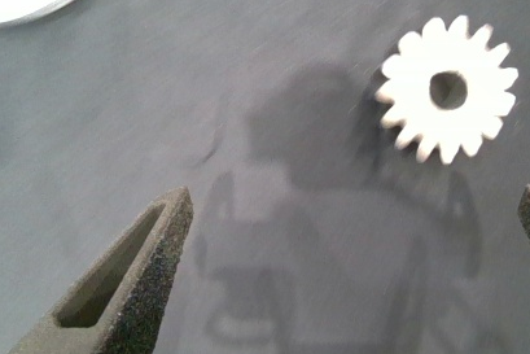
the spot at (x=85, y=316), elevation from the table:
11.7 cm
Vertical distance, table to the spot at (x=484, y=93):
1.9 cm
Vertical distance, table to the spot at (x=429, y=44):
1.9 cm
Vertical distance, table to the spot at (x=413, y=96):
1.9 cm
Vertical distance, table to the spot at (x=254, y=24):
0.0 cm
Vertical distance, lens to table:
19.1 cm
